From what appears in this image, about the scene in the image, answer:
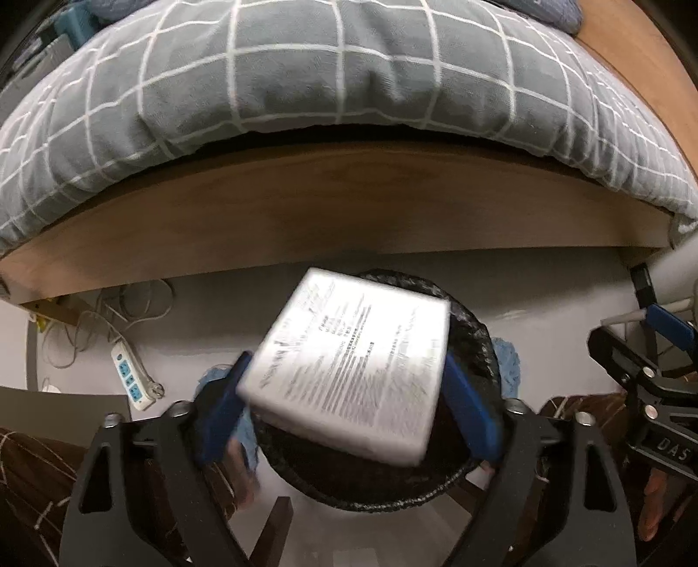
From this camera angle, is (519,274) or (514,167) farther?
(519,274)

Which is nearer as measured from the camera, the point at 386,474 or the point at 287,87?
the point at 287,87

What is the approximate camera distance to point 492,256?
1.985 feet

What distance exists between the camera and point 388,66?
91 mm

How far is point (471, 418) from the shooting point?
0.07 metres

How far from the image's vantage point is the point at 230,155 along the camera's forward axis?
147 mm

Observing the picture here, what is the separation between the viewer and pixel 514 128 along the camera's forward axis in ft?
0.37

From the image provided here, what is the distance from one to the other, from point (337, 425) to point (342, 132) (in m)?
0.16

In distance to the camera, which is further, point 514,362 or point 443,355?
point 514,362

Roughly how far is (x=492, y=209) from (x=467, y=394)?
0.22 m

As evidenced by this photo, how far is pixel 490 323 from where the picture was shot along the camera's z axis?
556 mm

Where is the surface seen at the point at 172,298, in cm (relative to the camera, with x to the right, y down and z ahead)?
(-40.8, 2.7, 53.4)

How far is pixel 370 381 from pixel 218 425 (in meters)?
0.05

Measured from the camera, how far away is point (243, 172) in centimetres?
15.7

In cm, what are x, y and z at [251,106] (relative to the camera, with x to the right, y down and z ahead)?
(-4.3, -8.0, 9.4)

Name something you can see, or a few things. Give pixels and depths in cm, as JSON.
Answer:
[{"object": "white box", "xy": [349, 367], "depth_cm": 8.9}, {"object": "bin", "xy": [476, 340], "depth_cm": 28.9}]

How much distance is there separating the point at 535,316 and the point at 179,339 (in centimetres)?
86.4

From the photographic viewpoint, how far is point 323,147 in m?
0.15
